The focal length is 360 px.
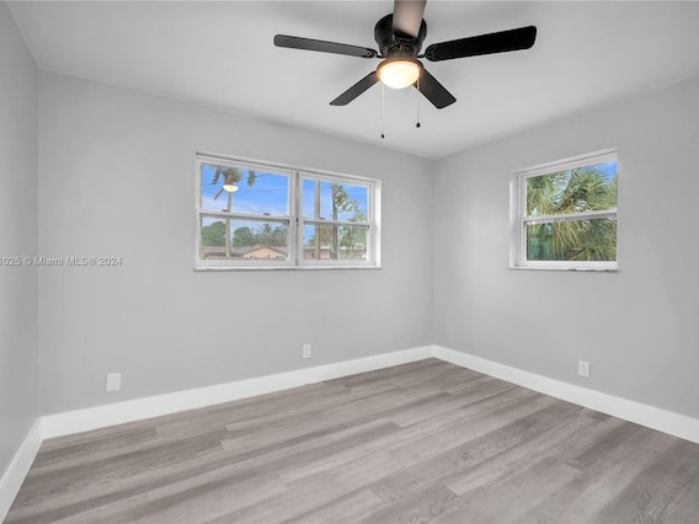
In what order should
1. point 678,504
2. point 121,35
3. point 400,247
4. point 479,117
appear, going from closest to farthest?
point 678,504 → point 121,35 → point 479,117 → point 400,247

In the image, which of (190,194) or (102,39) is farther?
(190,194)

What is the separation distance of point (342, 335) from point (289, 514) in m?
2.08

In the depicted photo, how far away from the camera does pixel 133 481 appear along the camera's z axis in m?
1.96

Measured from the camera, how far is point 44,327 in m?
2.43

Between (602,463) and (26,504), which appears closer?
(26,504)

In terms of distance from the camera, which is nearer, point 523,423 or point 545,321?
point 523,423

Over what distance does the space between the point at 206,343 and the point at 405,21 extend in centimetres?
265

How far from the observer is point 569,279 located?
3.07 meters

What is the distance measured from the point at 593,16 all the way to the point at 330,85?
1613 millimetres

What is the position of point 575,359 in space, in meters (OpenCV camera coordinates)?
(1.95, 0.84, 3.01)

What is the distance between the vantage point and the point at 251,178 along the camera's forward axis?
3.31 metres

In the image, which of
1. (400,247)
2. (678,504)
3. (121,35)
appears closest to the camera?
(678,504)

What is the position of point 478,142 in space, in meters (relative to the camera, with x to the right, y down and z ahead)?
(1.36, -1.27, 3.73)

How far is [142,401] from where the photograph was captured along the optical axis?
2.71m

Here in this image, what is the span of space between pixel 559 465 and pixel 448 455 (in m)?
0.64

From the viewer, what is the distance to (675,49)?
6.84 ft

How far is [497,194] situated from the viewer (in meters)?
3.67

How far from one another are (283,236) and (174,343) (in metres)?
1.33

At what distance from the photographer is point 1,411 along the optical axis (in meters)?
1.76

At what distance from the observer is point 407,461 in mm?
2138

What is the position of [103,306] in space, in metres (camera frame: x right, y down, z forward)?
(-1.76, 0.32, 2.60)

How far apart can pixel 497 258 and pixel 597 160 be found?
122cm
